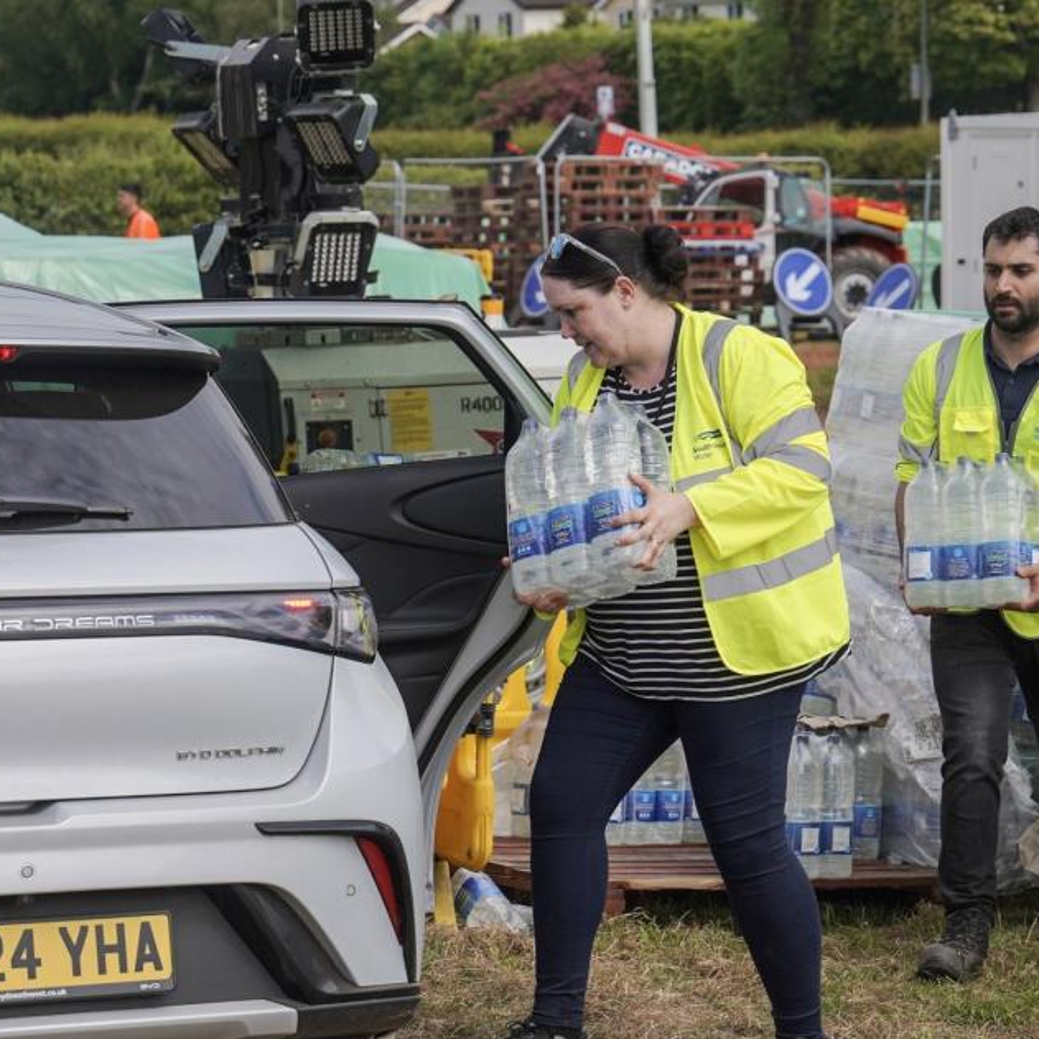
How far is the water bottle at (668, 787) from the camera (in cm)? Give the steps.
Opposite edges: (671, 746), (671, 843)
Real span ≈ 27.3 cm
Span in the image = 843 − 746 = 97 px
Focal length ≈ 2710 px
Depth = focal length × real span / span in the image = 2710 × 27.3 / 97 = 762.7 cm
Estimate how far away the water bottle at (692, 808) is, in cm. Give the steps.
Opposite edges: (685, 779), (702, 844)
Real span ≈ 18.9 cm
Span in the image = √((702 − 685)² + (844 − 779)²) = 67 px
Depth = focal length × real span / span in the image = 2710 × 18.9 / 67 = 764.5 cm
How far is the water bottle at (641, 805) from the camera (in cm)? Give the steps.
Opposite edges: (654, 765), (650, 843)
Real span ≈ 21.9 cm
Span in the image = √((654 − 650)² + (843 − 765)²) = 78 px
Depth = focal length × real span / span in the image = 2710 × 21.9 / 78 = 760.9 cm
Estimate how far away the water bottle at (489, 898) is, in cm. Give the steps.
Opposite edges: (454, 908), (529, 908)
Real span ≈ 20.5 cm
Span in the image = 529 − 454 = 75 px
Depth = focal length × real span / span in the image = 2710 × 20.5 / 75 = 740.7 cm
